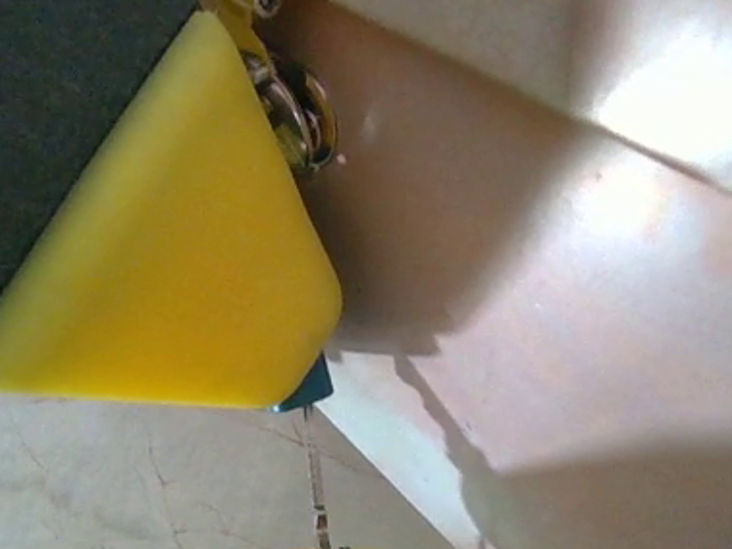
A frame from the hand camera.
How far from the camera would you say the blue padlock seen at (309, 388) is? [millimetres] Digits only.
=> 96
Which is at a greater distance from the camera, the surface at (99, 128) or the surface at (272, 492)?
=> surface at (272, 492)
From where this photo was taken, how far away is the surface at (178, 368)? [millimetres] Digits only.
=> 72
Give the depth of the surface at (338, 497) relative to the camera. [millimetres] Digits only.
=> 184
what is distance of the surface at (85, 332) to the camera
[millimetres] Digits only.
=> 62
